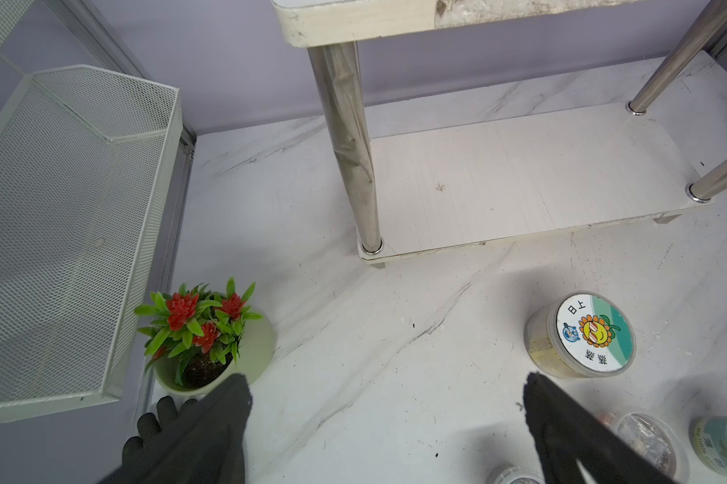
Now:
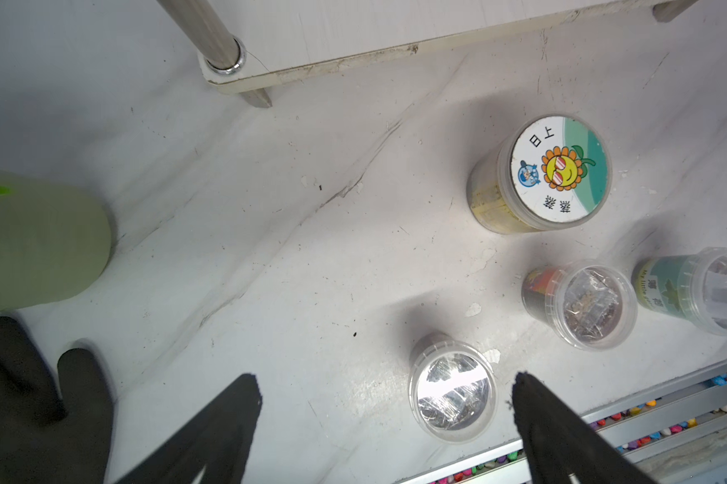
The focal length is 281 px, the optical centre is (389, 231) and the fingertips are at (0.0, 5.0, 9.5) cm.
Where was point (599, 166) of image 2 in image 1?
[623, 331]
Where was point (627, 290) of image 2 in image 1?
[676, 440]
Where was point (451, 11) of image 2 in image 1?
[506, 223]
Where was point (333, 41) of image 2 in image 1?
[434, 238]
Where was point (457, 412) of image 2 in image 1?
out of view
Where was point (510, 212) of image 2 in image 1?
[561, 359]
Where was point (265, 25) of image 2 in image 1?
[395, 228]
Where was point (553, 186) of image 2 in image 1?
[591, 343]
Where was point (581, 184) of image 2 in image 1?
[612, 343]
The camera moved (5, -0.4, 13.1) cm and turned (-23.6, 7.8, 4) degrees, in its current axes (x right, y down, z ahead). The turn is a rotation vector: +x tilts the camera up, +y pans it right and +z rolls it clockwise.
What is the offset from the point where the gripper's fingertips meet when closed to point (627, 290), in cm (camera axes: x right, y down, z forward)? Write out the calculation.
Same point in image 1: (676, 440)
Lens distortion: small
With the camera's turn undone = (676, 440) rotated by (23.6, -7.8, -4) degrees = (578, 271)
Disparity in x = 578 − 627 = -49 px
Pixels from centre = 578 − 389 = 189 px
Depth = (focal length × move right − pixels from centre × move ahead) / disparity = (281 × 5 − 189 × 13.1) / (-49) = (1405 − 2475.9) / (-49) = -1070.9 / (-49) = 21.9 cm
Right of the camera ≈ 18.6 cm
Down from the camera ≈ 4.3 cm
Offset = (right, down, depth) − fingertips = (18.6, 4.3, 21.9) − (0.0, 5.0, 9.5) = (18.6, -0.7, 12.4) cm
Between the fingers? no
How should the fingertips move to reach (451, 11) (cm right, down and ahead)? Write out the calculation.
Same point in image 1: (506, 223)
Lens distortion: small, but non-square pixels can throw off triangulation
Depth ≈ 23.2 cm
Right of the camera ≈ 5.2 cm
Down from the camera ≈ -17.0 cm
Offset = (right, down, depth) − fingertips = (5.2, -17.0, 23.2) − (0.0, 5.0, 9.5) = (5.2, -22.0, 13.7) cm
Between the fingers? no
